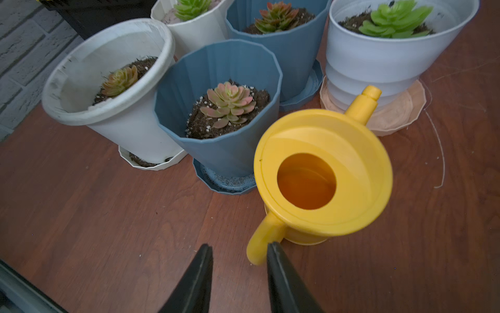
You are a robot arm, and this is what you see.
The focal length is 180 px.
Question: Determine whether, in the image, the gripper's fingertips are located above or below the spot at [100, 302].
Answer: above

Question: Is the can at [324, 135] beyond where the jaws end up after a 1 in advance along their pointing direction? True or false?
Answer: true

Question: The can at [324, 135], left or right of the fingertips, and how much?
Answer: right: 2.6 in

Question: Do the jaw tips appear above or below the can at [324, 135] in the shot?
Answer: below

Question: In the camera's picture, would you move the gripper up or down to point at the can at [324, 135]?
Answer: up

